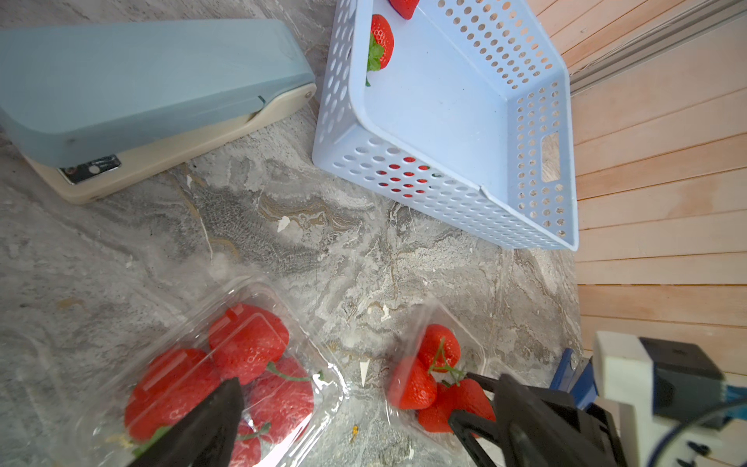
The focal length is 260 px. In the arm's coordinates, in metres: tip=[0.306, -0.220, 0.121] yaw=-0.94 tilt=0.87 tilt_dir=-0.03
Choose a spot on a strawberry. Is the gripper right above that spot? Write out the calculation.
Strawberry: pixel (247, 337)
Going straight down, the gripper lands at: (290, 348)
Error right in the picture ~ -0.025 m
Error up in the picture ~ 0.010 m
Picture right, in the arm's axes = (cos(yaw), sin(yaw)) = (cos(-0.94), sin(-0.94)) = (0.590, -0.808)
Picture up, in the arm's axes = (-sin(yaw), cos(yaw)) = (0.808, 0.590)
Move = error right * picture right + error up * picture up = -0.025 * (0.590, -0.808) + 0.010 * (0.808, 0.590) = (-0.007, 0.026) m
Target = tip + move = (0.306, -0.220) + (-0.007, 0.026) = (0.299, -0.194) m
Distance to move = sqrt((-0.007)**2 + 0.026**2) = 0.027 m
Lined up (within 0.02 m)? 0.027 >= 0.02, so no
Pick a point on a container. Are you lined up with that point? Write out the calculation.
Container: pixel (455, 135)
Going straight down, the gripper lands at: (290, 348)
Error right in the picture ~ 0.208 m
Error up in the picture ~ 0.210 m
Picture right, in the arm's axes = (cos(yaw), sin(yaw)) = (cos(-0.94), sin(-0.94)) = (0.590, -0.808)
Picture up, in the arm's axes = (-sin(yaw), cos(yaw)) = (0.808, 0.590)
Move = error right * picture right + error up * picture up = 0.208 * (0.590, -0.808) + 0.210 * (0.808, 0.590) = (0.292, -0.044) m
Target = tip + move = (0.306, -0.220) + (0.292, -0.044) = (0.598, -0.264) m
Distance to move = sqrt(0.292**2 + (-0.044)**2) = 0.295 m
Lined up (within 0.02 m)? 0.295 >= 0.02, so no
